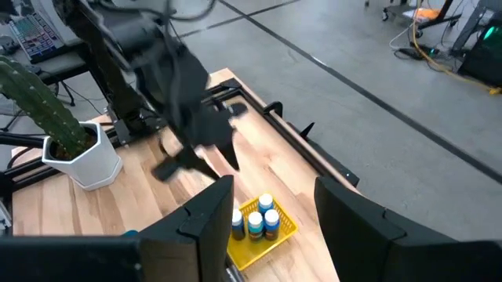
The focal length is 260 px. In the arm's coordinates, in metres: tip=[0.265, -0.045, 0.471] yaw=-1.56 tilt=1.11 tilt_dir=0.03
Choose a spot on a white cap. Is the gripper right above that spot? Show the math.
White cap: pixel (271, 215)
Going straight down, the gripper lands: below the image
Offset right in the image ≈ 0.011 m
Offset up in the image ≈ 0.181 m
Image right, in the arm's axes = (cos(yaw), sin(yaw)) = (cos(-1.56), sin(-1.56)) = (0.011, -1.000)
Image up, in the arm's axes = (-sin(yaw), cos(yaw)) = (1.000, 0.011)
Move = offset right · image right + offset up · image up = 0.011 · (0.011, -1.000) + 0.181 · (1.000, 0.011) = (0.181, -0.009) m
Target = tip + move = (0.265, -0.045) + (0.181, -0.009) = (0.446, -0.054) m
Length of the move = √(0.181² + (-0.009)²) = 0.181 m
Lined up (within 0.02 m)? 0.181 ≥ 0.02, so no
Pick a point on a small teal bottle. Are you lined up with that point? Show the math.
Small teal bottle: pixel (265, 200)
Going straight down, the gripper lands: below the image
Offset right in the image ≈ 0.001 m
Offset up in the image ≈ 0.215 m
Image right, in the arm's axes = (cos(yaw), sin(yaw)) = (cos(-1.56), sin(-1.56)) = (0.011, -1.000)
Image up, in the arm's axes = (-sin(yaw), cos(yaw)) = (1.000, 0.011)
Move = offset right · image right + offset up · image up = 0.001 · (0.011, -1.000) + 0.215 · (1.000, 0.011) = (0.215, 0.001) m
Target = tip + move = (0.265, -0.045) + (0.215, 0.001) = (0.480, -0.044) m
Length of the move = √(0.215² + 0.001²) = 0.215 m
Lined up (within 0.02 m)? 0.215 ≥ 0.02, so no
